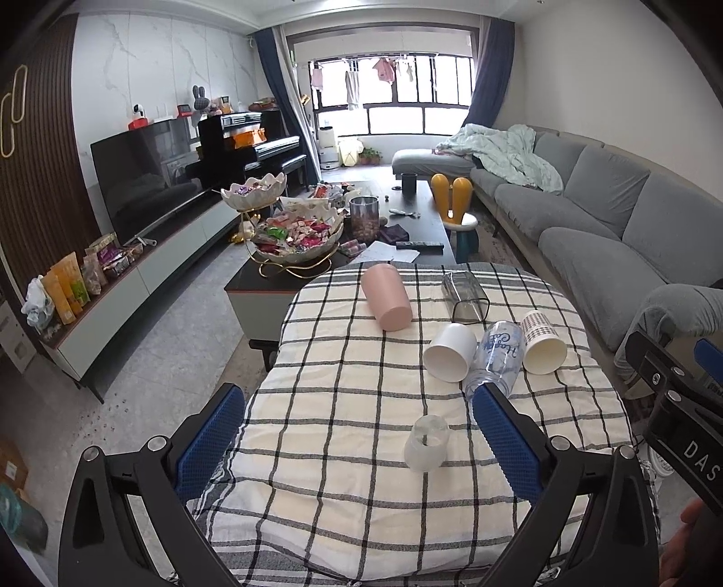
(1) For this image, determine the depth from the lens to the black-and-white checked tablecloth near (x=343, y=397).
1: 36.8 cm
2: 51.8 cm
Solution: 1: 36.8 cm
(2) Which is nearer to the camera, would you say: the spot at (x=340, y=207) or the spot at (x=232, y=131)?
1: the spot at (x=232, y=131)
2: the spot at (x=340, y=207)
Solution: 2: the spot at (x=340, y=207)
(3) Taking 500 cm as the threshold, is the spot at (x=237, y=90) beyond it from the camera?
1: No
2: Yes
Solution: 1: No
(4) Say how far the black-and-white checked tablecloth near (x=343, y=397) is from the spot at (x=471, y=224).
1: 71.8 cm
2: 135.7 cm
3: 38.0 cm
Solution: 2: 135.7 cm
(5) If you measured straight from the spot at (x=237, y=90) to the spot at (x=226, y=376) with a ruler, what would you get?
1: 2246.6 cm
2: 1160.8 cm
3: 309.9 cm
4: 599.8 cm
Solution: 3: 309.9 cm
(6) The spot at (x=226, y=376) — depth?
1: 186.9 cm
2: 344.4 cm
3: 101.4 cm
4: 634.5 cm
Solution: 3: 101.4 cm
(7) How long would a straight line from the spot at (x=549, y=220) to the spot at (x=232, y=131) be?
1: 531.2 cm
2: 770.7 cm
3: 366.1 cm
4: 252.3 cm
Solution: 4: 252.3 cm
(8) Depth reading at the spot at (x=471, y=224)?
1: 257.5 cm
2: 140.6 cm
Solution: 2: 140.6 cm
